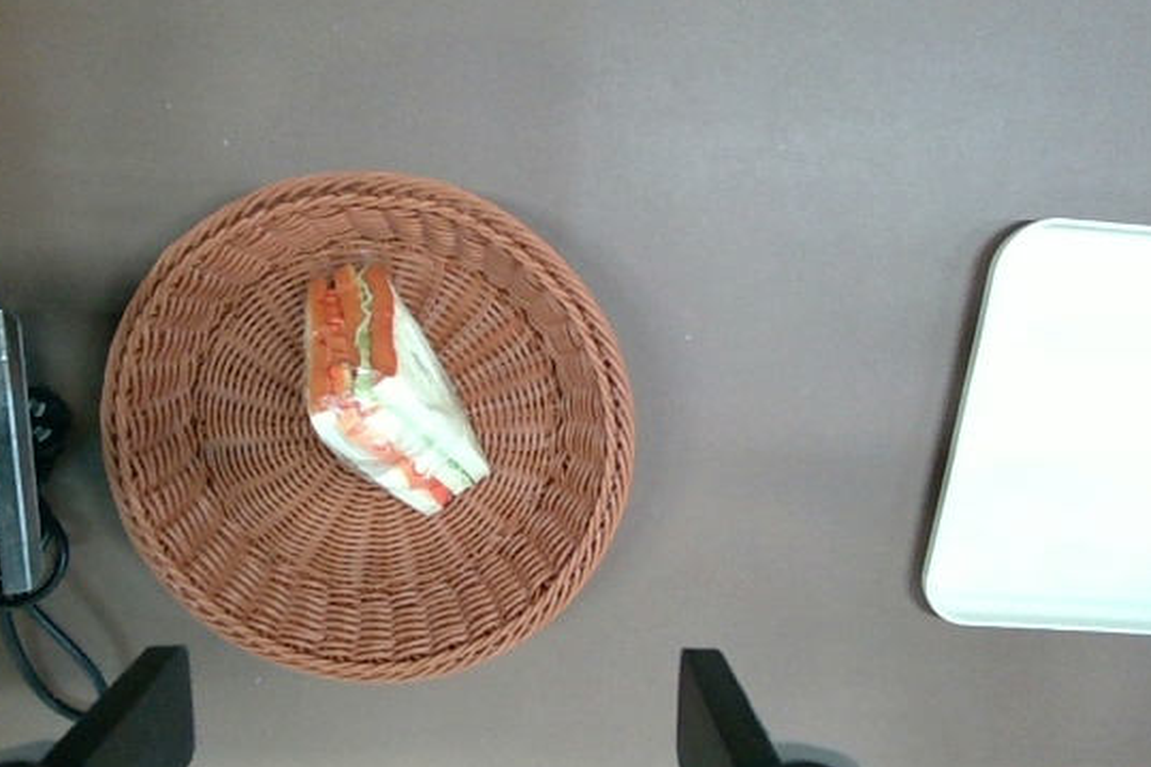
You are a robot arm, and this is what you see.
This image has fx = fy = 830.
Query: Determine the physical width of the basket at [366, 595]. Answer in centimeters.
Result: Approx. 29.2cm
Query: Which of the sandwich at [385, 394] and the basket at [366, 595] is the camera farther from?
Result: The basket
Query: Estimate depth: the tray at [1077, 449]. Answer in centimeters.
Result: Approx. 53.0cm
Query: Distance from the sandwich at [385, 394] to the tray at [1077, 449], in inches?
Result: Approx. 17.8in
